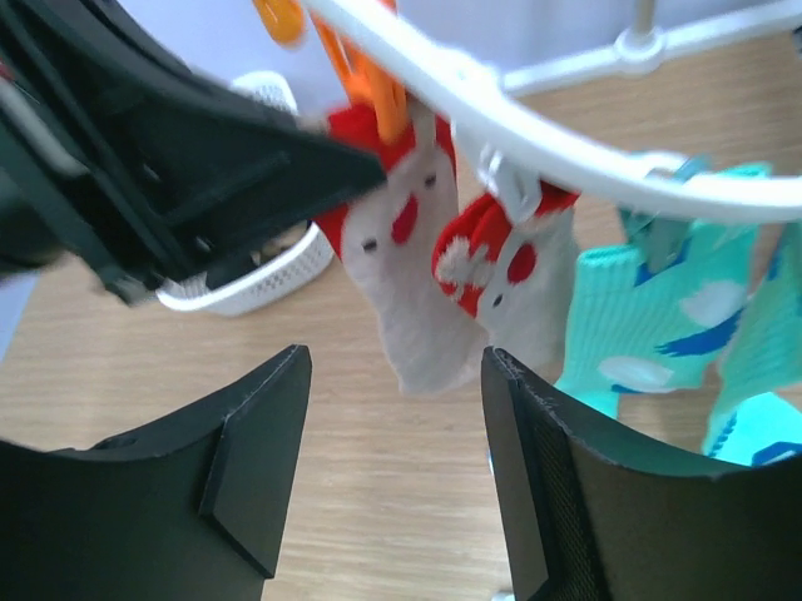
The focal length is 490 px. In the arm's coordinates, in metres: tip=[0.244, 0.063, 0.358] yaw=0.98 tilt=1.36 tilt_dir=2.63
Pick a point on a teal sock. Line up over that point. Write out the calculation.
Teal sock: pixel (761, 435)
Going straight down, the gripper lands at: (527, 485)
Error right in the picture ≈ 0.184 m
Error up in the picture ≈ 0.027 m
Picture right, in the arm's axes = (cos(yaw), sin(yaw)) = (cos(0.98), sin(0.98)) = (0.557, 0.830)
Picture up, in the arm's axes = (-sin(yaw), cos(yaw)) = (-0.830, 0.557)
Move = error right × picture right + error up × picture up = 0.184 × (0.557, 0.830) + 0.027 × (-0.830, 0.557) = (0.080, 0.168) m
New position = tip + move = (0.244, 0.063) + (0.080, 0.168) = (0.324, 0.231) m
Length of the move = √(0.080² + 0.168²) = 0.186 m
Lined up to begin with (within 0.02 m)? 0.186 ≥ 0.02, so no
